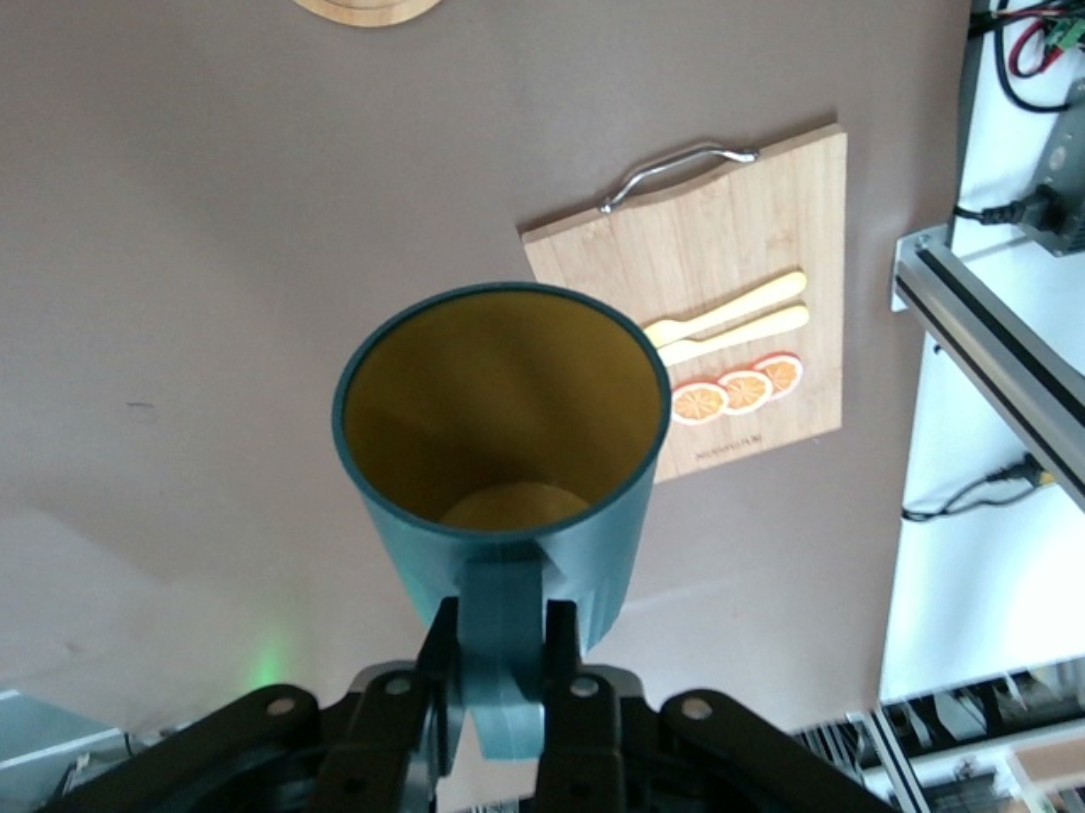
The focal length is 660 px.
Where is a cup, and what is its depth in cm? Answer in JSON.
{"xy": [502, 410], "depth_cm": 21.2}
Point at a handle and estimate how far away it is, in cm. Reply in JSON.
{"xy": [743, 156], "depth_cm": 46.2}
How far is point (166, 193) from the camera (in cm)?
43.8
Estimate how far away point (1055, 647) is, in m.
1.321
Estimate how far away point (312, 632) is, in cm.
86.7
